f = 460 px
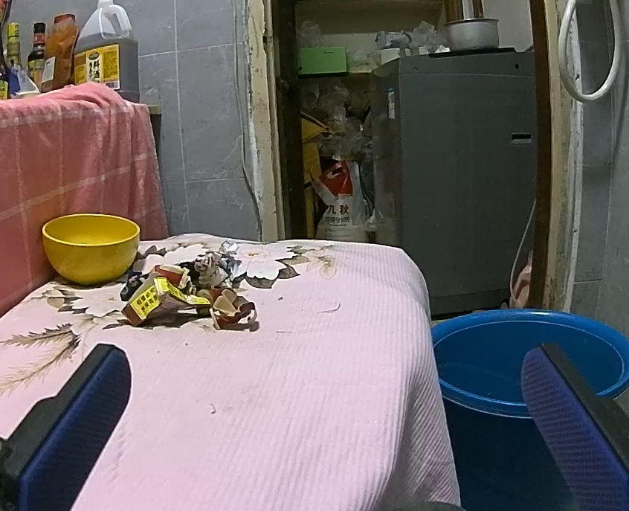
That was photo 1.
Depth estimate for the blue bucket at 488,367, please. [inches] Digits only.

24.2

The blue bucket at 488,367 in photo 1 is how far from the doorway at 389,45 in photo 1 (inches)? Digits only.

76.8

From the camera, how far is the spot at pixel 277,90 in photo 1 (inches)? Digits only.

40.1

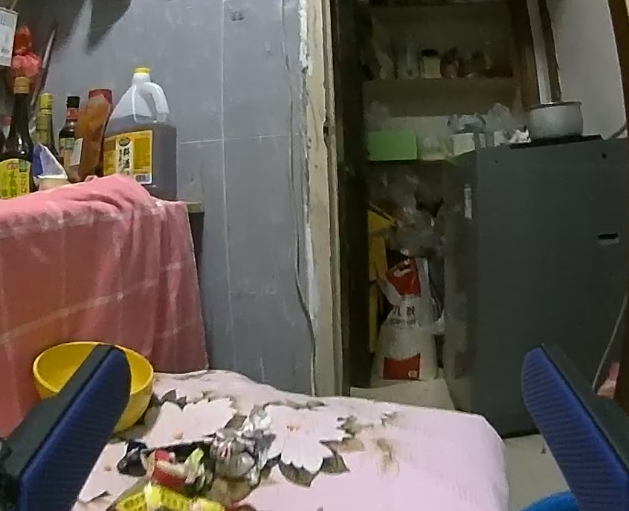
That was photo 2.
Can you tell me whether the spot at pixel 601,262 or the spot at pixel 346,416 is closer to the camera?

spot at pixel 346,416

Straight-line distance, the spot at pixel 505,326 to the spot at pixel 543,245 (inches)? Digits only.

9.6

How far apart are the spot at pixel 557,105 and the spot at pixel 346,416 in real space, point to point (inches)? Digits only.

47.0

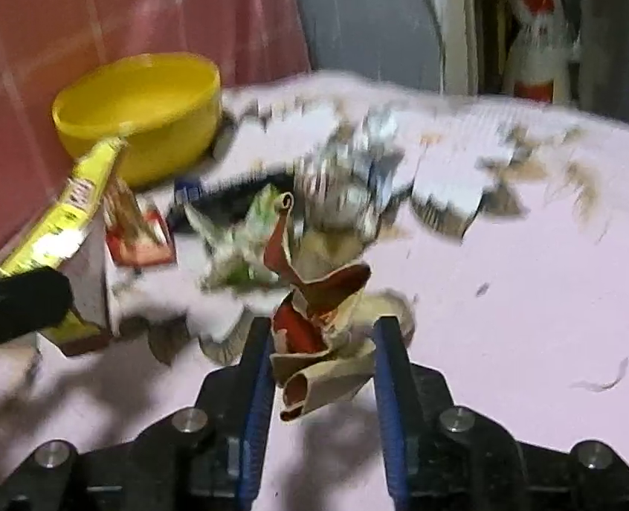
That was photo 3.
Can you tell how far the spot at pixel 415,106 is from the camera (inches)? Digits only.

12.1

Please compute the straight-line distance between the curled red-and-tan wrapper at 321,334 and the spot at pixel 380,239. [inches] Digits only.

4.9

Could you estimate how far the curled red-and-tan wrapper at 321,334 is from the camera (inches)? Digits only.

4.8

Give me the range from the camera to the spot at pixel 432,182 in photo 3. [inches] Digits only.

9.8

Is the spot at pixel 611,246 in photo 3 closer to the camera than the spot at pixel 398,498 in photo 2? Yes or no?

Yes.

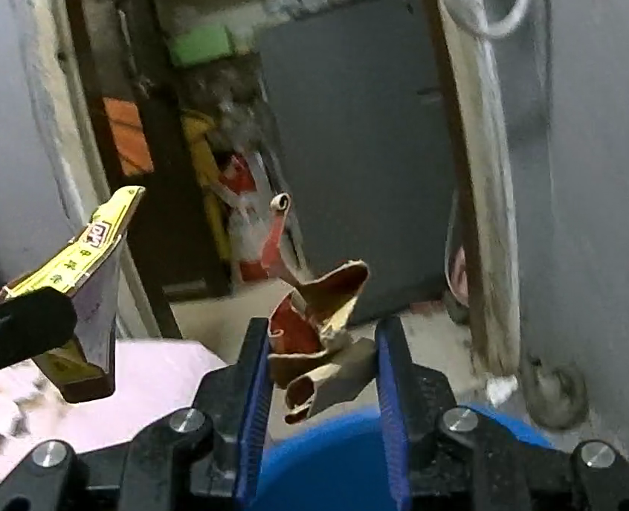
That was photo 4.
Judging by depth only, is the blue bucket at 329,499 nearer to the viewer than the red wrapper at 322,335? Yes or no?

No.

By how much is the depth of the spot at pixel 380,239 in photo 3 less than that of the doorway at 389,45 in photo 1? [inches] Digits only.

74.3

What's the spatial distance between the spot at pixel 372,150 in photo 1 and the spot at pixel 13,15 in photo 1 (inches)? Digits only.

54.8

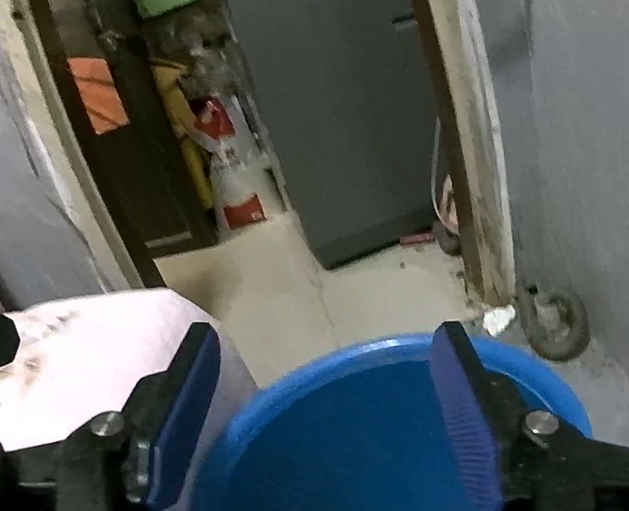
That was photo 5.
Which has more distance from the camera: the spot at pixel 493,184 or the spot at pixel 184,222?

spot at pixel 184,222

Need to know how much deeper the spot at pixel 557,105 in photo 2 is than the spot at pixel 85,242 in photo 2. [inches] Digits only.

26.6

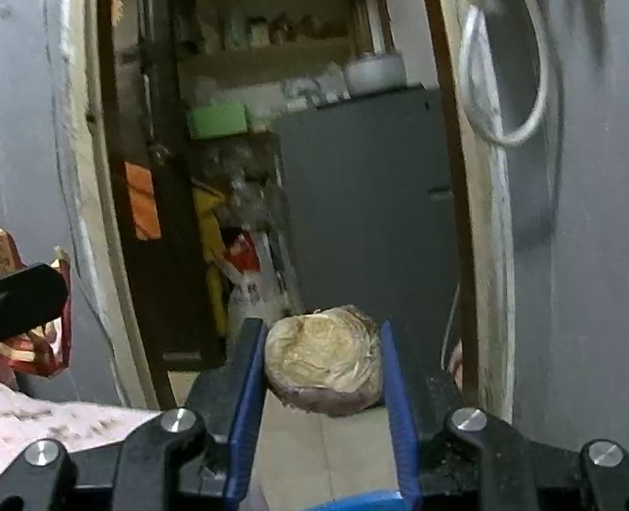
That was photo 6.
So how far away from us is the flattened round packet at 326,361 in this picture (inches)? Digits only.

4.4

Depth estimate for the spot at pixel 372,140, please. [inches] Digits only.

44.0

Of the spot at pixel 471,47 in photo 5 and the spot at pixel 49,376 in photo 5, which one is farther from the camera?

spot at pixel 471,47 in photo 5

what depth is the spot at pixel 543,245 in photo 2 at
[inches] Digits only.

43.9

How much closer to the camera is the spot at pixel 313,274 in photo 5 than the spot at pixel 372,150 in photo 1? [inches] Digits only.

19.4

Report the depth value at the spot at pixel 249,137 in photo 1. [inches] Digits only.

38.0

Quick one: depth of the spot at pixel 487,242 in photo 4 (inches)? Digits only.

33.3

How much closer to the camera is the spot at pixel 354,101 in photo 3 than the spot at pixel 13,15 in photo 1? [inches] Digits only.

21.6

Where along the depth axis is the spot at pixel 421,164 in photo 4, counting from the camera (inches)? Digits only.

44.7

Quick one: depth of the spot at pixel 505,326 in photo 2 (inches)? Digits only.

45.6

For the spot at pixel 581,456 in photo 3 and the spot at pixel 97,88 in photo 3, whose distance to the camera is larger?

spot at pixel 97,88 in photo 3

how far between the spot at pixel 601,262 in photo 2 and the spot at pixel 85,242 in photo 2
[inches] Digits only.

48.3

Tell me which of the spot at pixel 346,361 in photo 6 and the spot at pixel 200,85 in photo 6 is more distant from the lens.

spot at pixel 200,85 in photo 6

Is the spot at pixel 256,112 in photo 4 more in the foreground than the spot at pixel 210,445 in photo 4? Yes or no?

No.

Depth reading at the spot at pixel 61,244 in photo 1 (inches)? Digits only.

19.8

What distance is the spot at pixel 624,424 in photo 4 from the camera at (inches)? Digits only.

25.6

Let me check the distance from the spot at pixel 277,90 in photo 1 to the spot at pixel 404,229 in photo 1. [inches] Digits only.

23.6

